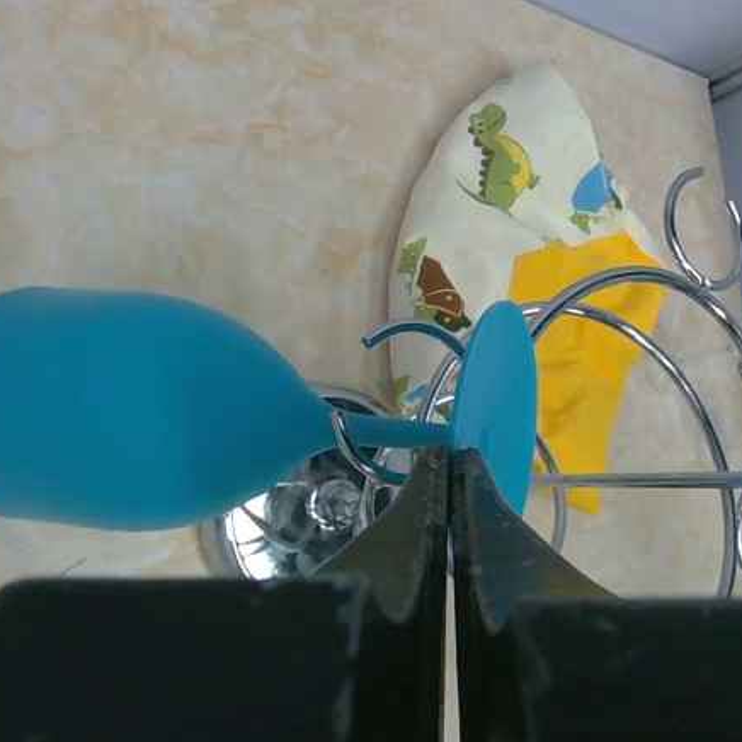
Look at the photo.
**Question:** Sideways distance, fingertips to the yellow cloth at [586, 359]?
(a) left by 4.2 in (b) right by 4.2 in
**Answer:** b

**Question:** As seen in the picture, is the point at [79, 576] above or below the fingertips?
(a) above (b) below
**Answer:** b

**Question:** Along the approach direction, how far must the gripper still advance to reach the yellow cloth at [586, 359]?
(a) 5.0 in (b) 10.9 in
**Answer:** b

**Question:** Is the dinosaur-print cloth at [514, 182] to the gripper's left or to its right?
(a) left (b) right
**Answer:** b

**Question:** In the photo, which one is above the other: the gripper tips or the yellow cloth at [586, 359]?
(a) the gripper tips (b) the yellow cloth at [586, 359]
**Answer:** b

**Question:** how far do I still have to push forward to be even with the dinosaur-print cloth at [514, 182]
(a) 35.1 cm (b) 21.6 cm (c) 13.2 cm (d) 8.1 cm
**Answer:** a

